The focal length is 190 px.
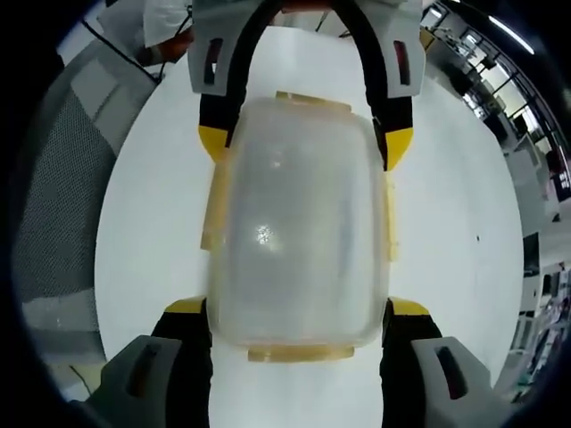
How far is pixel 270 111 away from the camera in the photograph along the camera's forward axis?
0.165m

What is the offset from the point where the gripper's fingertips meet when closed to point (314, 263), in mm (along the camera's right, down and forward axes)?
(6, -19, 18)

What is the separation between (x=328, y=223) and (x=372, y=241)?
0.045 meters

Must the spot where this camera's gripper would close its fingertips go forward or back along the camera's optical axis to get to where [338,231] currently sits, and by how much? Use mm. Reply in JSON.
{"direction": "forward", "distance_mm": 28}

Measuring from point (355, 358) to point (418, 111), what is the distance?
1.388ft

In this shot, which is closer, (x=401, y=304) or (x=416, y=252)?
(x=401, y=304)

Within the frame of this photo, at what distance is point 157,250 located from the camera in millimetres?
149

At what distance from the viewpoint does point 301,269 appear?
14.2 centimetres

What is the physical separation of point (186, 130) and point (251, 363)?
0.858ft

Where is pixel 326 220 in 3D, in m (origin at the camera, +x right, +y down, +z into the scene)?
(0.029, 0.003, 0.156)

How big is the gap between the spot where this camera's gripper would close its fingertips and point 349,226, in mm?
67

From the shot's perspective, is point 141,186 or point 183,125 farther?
point 183,125

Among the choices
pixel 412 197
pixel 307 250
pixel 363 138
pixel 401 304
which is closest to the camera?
pixel 401 304

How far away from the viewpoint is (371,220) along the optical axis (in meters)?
0.163

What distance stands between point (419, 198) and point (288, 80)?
249 millimetres

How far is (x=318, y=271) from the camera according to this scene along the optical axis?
0.144 metres

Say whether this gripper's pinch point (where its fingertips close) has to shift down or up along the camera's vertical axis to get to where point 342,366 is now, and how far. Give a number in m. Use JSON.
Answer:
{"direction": "down", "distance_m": 0.100}

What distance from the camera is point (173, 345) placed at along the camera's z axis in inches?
1.93

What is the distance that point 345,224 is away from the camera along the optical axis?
0.518ft

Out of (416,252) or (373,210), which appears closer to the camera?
(373,210)

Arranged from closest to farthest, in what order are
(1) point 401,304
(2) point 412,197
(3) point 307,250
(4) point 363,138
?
1. (1) point 401,304
2. (3) point 307,250
3. (4) point 363,138
4. (2) point 412,197

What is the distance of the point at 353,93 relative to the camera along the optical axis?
24.2 centimetres

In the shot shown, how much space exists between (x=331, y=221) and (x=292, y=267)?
0.050 m

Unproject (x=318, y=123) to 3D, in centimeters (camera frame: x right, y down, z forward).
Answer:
(2.7, -9.3, 17.1)

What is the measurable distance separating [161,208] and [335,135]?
0.627 feet

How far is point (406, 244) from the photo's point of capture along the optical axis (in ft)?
0.623

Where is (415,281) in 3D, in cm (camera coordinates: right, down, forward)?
(14.6, 7.7, 18.1)
